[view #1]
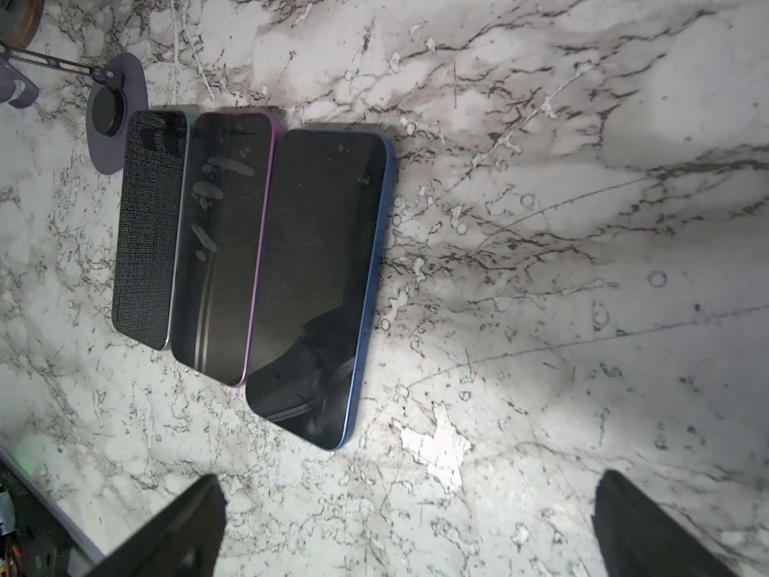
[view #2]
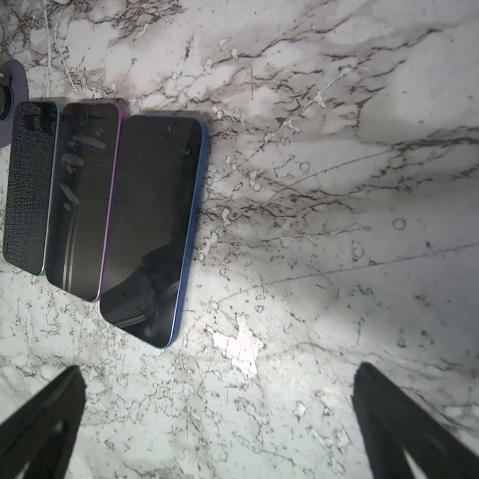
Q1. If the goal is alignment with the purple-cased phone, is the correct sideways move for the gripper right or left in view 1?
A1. Left.

